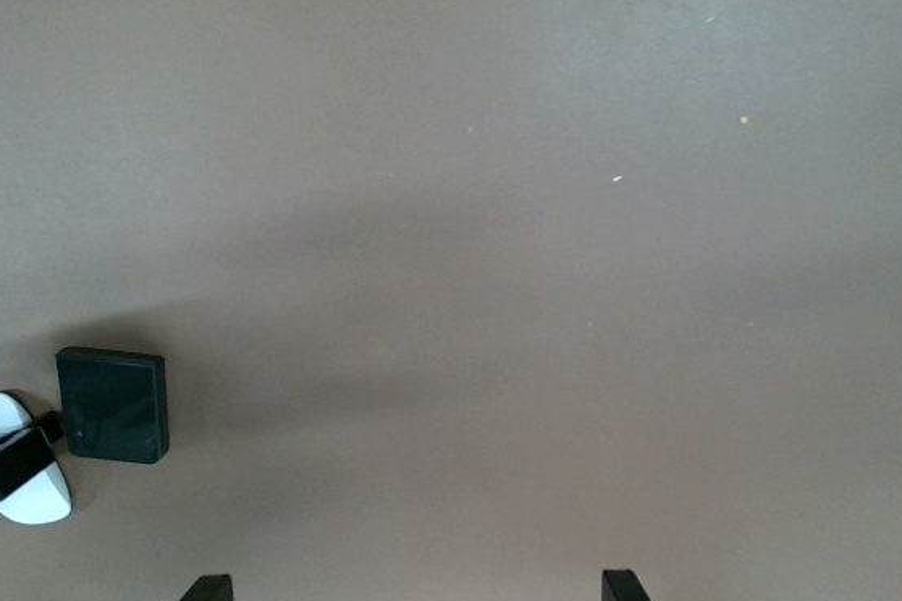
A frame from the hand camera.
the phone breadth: 3.0 in
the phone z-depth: 17.8 in
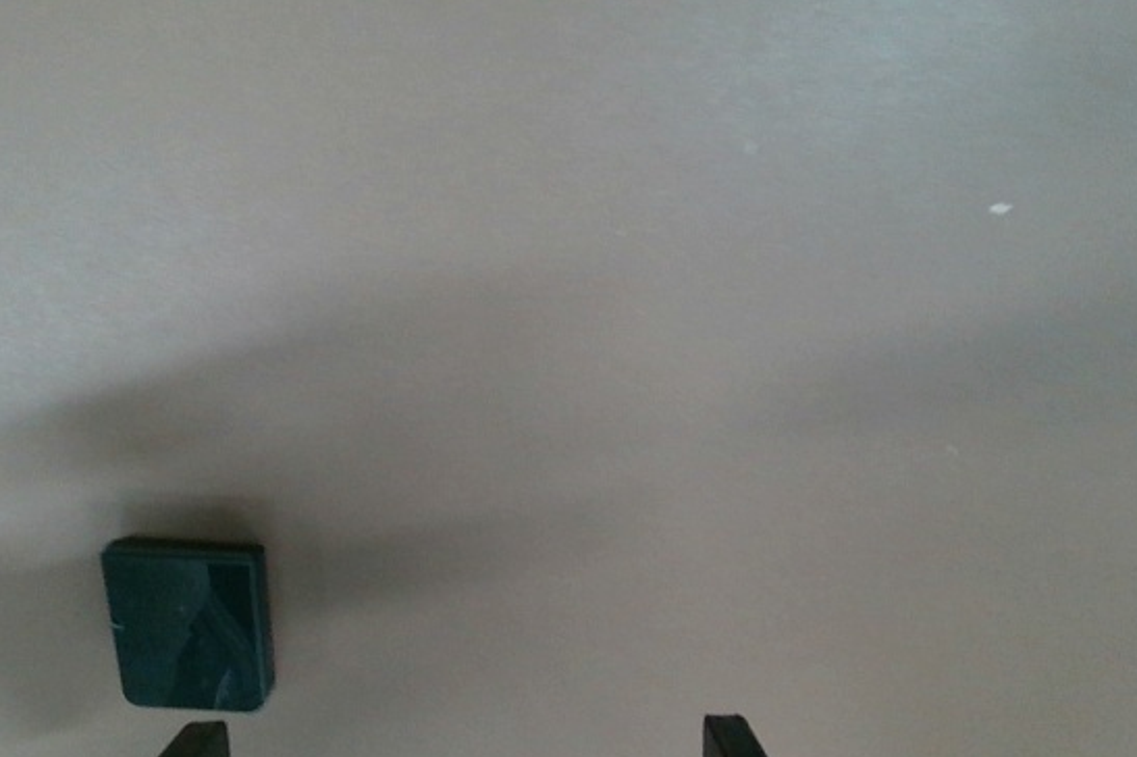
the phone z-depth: 14.7 in
